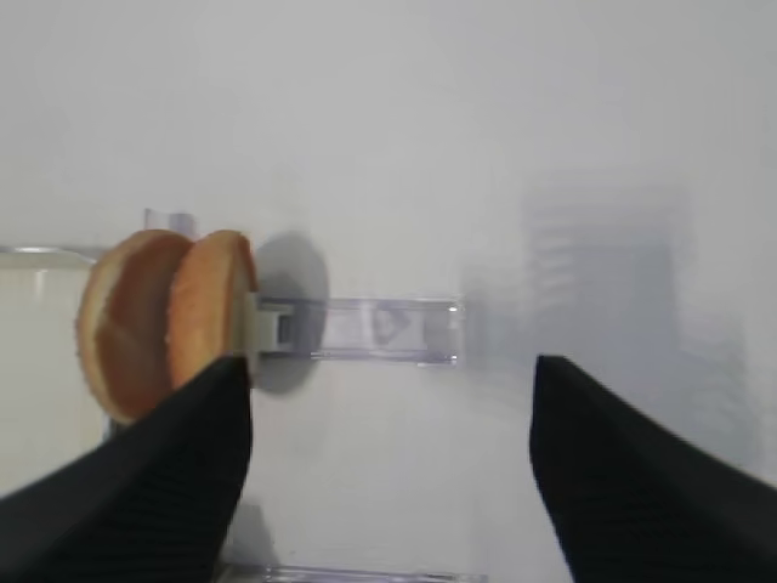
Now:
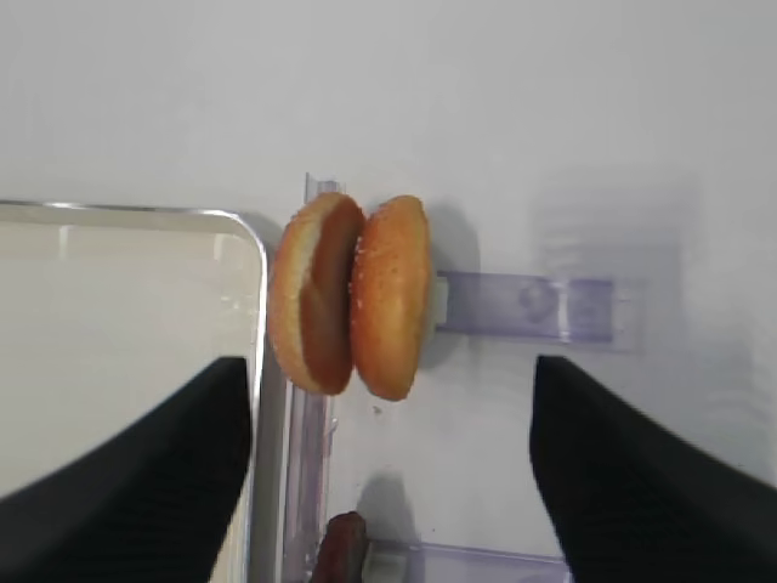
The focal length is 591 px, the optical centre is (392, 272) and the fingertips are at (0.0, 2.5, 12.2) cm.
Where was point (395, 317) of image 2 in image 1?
[195, 351]
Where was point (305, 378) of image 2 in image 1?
[116, 414]
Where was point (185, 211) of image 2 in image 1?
[10, 249]
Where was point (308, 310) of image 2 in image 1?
[111, 348]
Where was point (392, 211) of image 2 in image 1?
[200, 247]
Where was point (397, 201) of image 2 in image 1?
[211, 236]
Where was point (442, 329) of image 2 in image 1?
[287, 356]
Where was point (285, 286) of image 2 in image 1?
[86, 327]
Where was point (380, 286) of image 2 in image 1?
[179, 321]
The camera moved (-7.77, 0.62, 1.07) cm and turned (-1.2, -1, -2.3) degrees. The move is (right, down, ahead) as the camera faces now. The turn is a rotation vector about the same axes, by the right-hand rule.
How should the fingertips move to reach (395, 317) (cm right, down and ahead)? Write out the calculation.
Match in image 1: (195, 351)
Lens distortion: small
Without the rotation = (195, 351) rotated by (1.2, 1, 2.3) degrees = (204, 330)
Shift in x = 204 - 395 = -191 px
Pixels from centre = 204 - 392 = -188 px
Depth = (focal length × move right - pixels from centre × move ahead) / shift = (591 × (-7.77) - (-188) × 1.07) / (-191) = (-4592.07 - (-201.16)) / (-191) = -4390.91 / (-191) = 23.0 cm
Right of the camera = (x - centre x) × depth / focal length = (395 - 392) × 23.0 / 591 = 0.1 cm
Down from the camera = (y - centre y) × depth / focal length = (317 - 272) × 23.0 / 591 = 1.8 cm
Offset = (right, down, depth) - fingertips = (0.1, 1.8, 23.0) - (0.0, 2.5, 12.2) = (0.1, -0.7, 10.8) cm
If I closed now, would that point be between the fingertips? no
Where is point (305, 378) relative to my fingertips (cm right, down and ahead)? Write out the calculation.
Match in image 1: (116, 414)
Lens distortion: small
Without the rotation = (116, 414) rotated by (1.2, 1, 2.3) degrees = (125, 389)
Shift in x = 125 - 305 = -180 px
Pixels from centre = 125 - 392 = -267 px
Depth = (focal length × move right - pixels from centre × move ahead) / shift = (591 × (-7.77) - (-267) × 1.07) / (-180) = (-4592.07 - (-285.69)) / (-180) = -4306.38 / (-180) = 23.9 cm
Right of the camera = (x - centre x) × depth / focal length = (305 - 392) × 23.9 / 591 = -3.5 cm
Down from the camera = (y - centre y) × depth / focal length = (378 - 272) × 23.9 / 591 = 4.3 cm
Offset = (right, down, depth) - fingertips = (-3.5, 4.3, 23.9) - (0.0, 2.5, 12.2) = (-3.5, 1.8, 11.7) cm
If I closed now, would that point be between the fingertips? no
